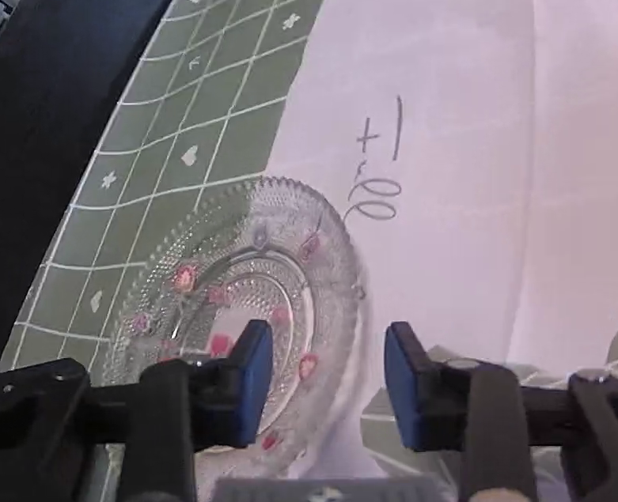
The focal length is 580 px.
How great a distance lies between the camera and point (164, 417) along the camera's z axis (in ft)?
0.260

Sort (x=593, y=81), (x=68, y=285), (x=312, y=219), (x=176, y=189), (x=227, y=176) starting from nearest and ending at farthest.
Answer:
1. (x=593, y=81)
2. (x=312, y=219)
3. (x=227, y=176)
4. (x=176, y=189)
5. (x=68, y=285)

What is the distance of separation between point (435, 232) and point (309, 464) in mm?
91

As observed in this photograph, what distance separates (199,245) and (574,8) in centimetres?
20.6

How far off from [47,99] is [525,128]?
17.09 inches

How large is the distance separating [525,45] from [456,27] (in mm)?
41

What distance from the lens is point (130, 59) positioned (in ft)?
1.729

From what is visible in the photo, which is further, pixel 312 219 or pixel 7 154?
pixel 7 154

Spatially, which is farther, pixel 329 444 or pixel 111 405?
pixel 329 444

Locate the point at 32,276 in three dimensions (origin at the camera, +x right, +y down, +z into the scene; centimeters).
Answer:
(-21.7, 2.3, 43.2)

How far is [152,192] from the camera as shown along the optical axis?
0.360 meters

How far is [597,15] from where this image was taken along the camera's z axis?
0.638 feet

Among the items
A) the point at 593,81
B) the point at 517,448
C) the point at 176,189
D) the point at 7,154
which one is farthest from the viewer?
the point at 7,154

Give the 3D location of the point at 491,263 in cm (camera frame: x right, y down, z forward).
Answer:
(5.8, 0.5, 18.4)

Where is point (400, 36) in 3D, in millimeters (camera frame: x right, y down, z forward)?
(44, -102, 268)

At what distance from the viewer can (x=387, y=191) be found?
0.751 ft

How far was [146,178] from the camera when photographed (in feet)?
1.222

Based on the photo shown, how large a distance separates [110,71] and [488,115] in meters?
0.414

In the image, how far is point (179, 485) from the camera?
6.3 cm

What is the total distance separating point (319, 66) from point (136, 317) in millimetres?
163

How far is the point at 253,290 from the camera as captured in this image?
0.252 meters

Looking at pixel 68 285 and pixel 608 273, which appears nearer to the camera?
pixel 608 273

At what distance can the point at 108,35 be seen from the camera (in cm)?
51.9
